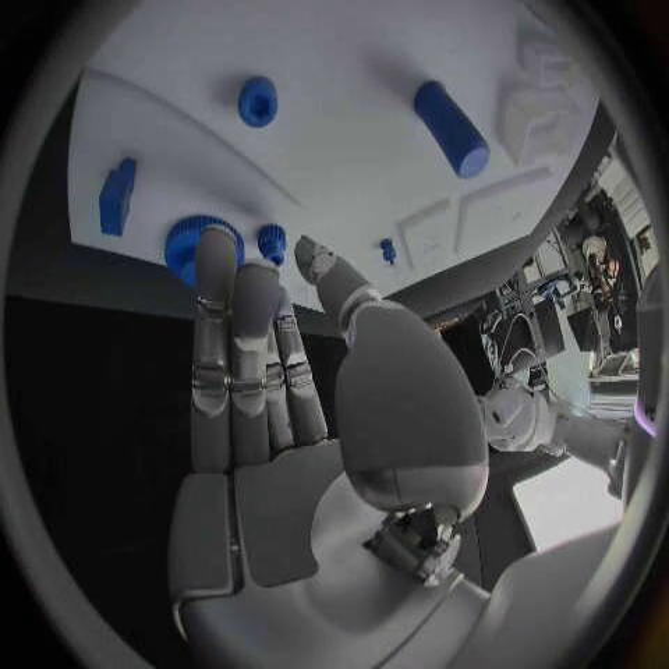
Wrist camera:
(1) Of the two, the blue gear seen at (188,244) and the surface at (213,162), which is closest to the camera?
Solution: the surface at (213,162)
